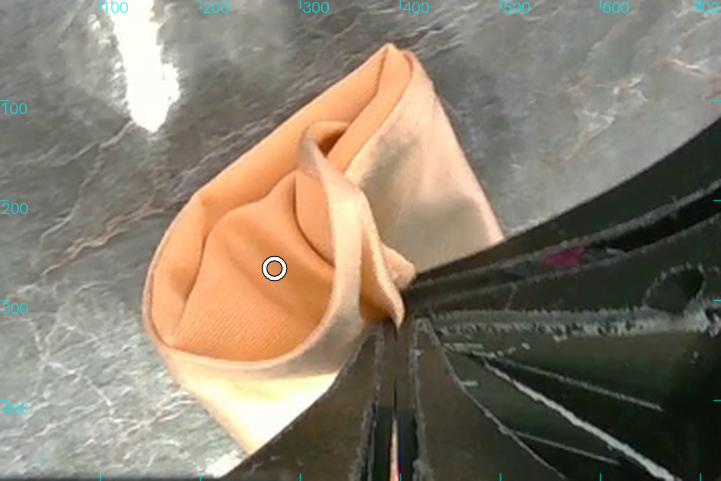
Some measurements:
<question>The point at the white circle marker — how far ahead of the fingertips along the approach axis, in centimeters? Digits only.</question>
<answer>0.8</answer>
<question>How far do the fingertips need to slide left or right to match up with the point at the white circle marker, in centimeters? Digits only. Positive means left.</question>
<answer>2.2</answer>
